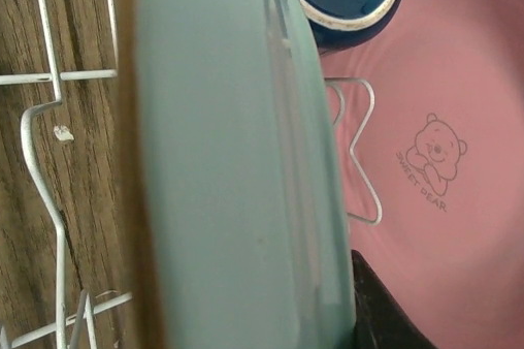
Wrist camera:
For someone looking through this camera's viewfinder, is the pink plate near (x=491, y=153) on their right or left?
Answer: Right
After the wrist spins the camera 360 degrees about its viewing axis, where does the pink plate near (x=491, y=153) appear, left or right?
Answer: Right
